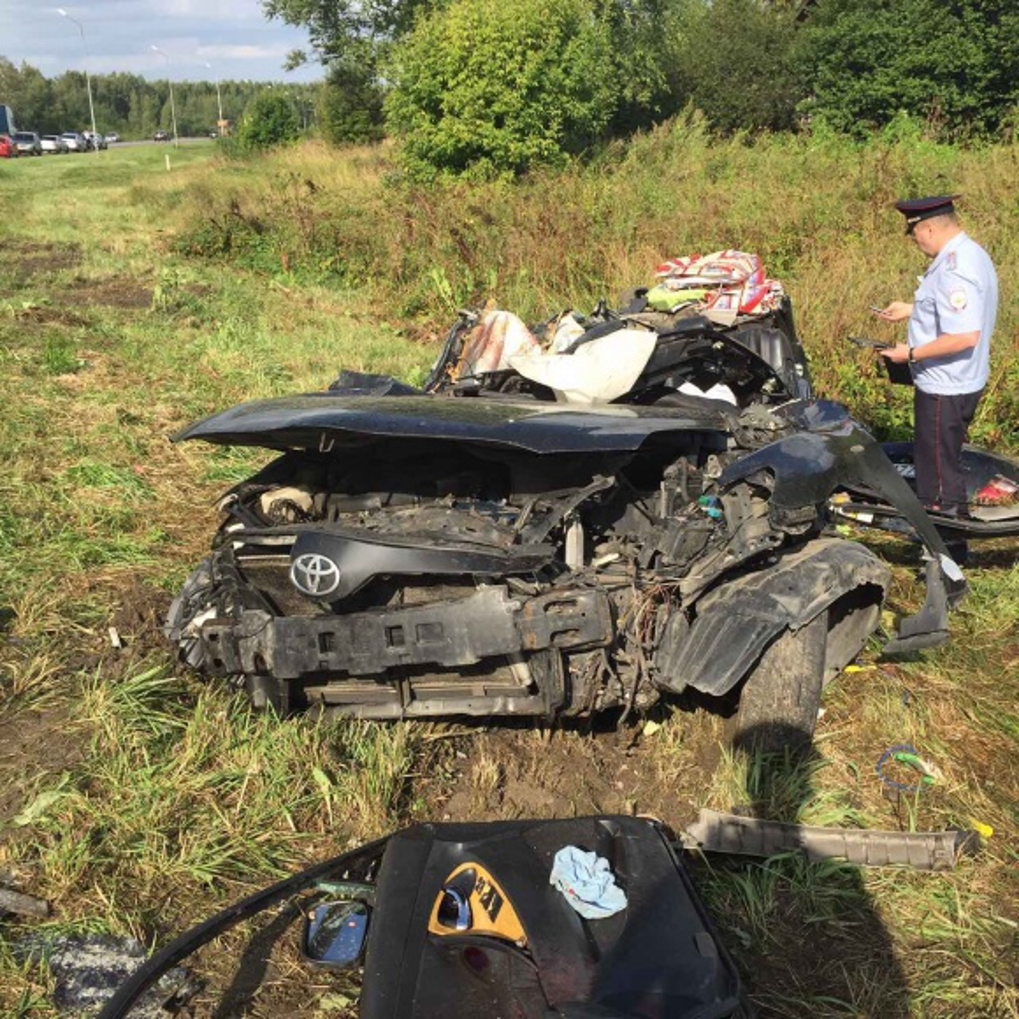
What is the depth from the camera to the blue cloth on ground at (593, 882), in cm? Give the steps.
Opposite edges: (566, 845), (604, 919)
True span parallel to the image plane ≈ 18.3 cm
Span in the image = √((604 − 566)² + (919 − 845)²) = 83 px
Focal length ≈ 900 px
Distance = focal length × true span ÷ span in the image = 900 × 18.3 ÷ 83 = 198.4 cm
